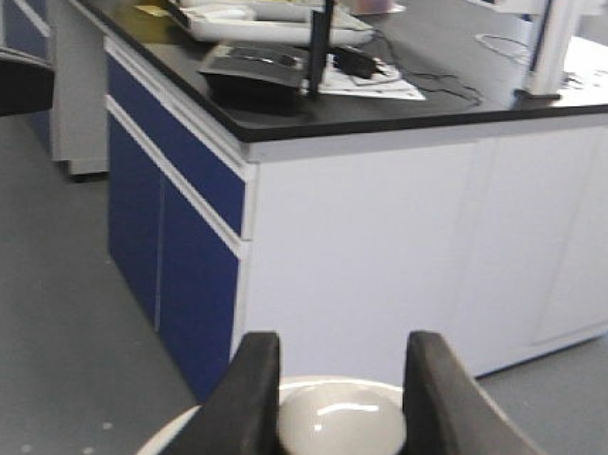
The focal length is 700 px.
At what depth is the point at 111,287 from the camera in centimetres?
201.6

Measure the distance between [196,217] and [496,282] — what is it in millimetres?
748

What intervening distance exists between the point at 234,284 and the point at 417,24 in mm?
1208

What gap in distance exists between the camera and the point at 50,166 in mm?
2707

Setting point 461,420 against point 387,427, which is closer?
point 461,420

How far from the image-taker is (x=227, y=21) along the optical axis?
4.884 ft

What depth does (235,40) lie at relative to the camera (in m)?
1.42

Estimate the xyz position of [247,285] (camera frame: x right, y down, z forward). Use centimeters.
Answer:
(-10.5, 10.6, 129.0)

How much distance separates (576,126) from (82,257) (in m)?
1.43

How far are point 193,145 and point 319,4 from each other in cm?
71.7

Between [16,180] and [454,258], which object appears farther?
[16,180]

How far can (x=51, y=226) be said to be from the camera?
229.2 centimetres

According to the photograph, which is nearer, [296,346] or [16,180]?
[296,346]

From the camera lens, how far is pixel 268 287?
1311 millimetres

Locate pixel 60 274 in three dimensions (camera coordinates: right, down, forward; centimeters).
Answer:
(-69.3, 13.2, 204.6)

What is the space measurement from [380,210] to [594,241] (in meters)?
0.77

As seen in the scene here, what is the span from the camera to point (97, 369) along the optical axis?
169.9 centimetres

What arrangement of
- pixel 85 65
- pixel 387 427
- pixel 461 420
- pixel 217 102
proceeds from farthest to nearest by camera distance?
pixel 85 65 > pixel 217 102 > pixel 387 427 > pixel 461 420

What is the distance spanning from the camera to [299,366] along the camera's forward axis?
1.46 metres

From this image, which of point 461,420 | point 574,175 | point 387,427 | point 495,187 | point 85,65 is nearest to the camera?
point 461,420

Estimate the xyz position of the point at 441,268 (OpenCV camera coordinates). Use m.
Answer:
(0.304, 0.092, 1.550)

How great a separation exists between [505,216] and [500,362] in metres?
0.50

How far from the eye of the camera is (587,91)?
1.62 metres
